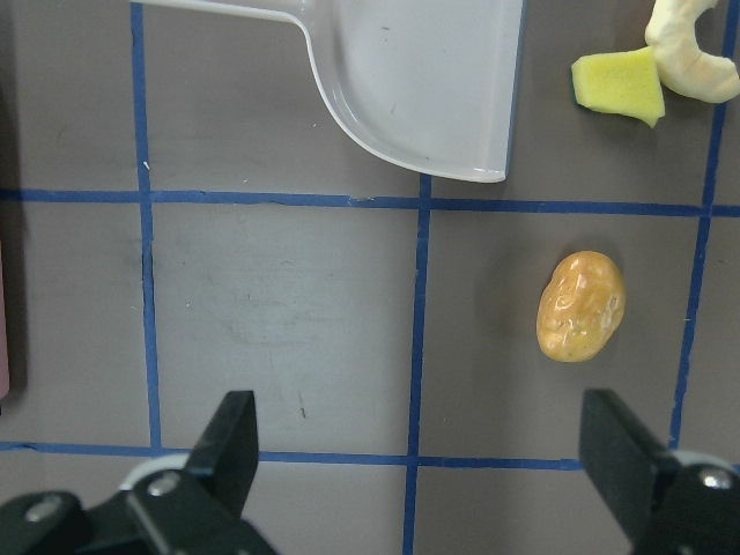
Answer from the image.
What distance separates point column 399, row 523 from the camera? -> 20.3 inches
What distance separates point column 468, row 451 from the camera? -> 19.7 inches
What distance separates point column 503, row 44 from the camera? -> 17.1 inches
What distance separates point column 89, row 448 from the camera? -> 20.0 inches
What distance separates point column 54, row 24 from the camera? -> 17.2 inches
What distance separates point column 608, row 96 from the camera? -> 16.3 inches
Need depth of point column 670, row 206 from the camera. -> 18.0 inches
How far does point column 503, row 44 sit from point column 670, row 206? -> 7.7 inches
